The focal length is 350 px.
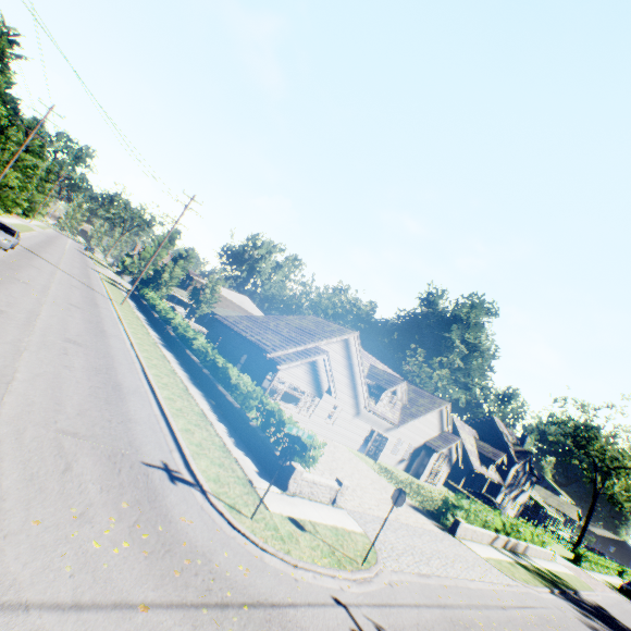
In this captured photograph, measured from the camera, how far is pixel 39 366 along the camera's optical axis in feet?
33.8

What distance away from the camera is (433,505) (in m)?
24.0

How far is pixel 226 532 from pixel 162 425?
4.89 metres

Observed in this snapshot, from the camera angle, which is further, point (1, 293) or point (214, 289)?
point (214, 289)

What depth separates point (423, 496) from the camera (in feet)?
82.6

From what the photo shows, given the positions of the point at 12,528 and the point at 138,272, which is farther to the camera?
the point at 138,272

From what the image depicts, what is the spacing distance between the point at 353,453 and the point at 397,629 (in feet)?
61.8

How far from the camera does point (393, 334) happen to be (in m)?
73.2

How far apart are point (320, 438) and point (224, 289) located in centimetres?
4805

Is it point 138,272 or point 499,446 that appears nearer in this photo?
point 499,446

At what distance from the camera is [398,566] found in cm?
1090

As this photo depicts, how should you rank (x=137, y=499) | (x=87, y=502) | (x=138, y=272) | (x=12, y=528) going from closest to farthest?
(x=12, y=528) → (x=87, y=502) → (x=137, y=499) → (x=138, y=272)

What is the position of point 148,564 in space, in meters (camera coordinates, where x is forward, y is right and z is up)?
(5.52, -2.70, -4.04)

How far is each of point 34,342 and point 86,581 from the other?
393 inches

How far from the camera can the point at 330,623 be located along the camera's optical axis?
6.55 m

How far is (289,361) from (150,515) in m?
14.0

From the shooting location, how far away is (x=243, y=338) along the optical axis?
2399 centimetres

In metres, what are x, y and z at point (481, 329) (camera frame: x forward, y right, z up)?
(73.88, 35.33, -3.10)

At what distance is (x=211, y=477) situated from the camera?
9424 mm

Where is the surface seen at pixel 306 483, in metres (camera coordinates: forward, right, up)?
(11.82, -0.31, -5.82)

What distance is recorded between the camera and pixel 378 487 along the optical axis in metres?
19.8

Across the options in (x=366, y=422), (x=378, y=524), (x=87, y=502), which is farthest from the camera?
(x=366, y=422)

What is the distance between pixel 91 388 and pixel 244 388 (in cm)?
796
